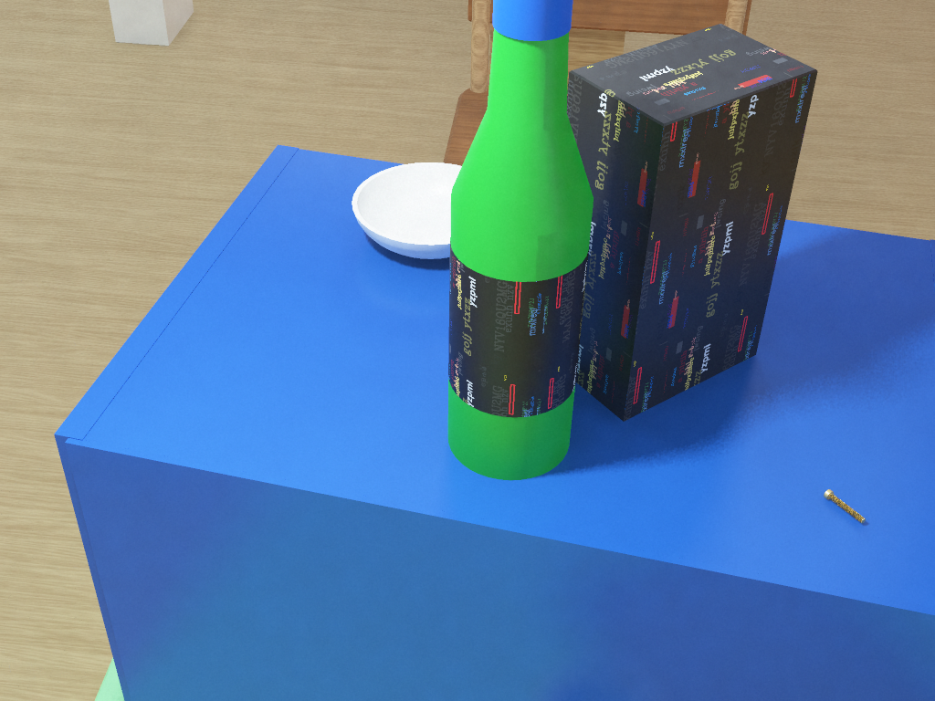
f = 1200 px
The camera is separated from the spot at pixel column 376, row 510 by 56 centimeters.
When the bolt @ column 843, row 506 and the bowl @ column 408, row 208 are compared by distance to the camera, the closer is the bolt.
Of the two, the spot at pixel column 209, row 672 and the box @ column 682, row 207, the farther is the spot at pixel column 209, row 672.
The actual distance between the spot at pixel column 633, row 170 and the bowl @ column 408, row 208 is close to 25 centimeters.
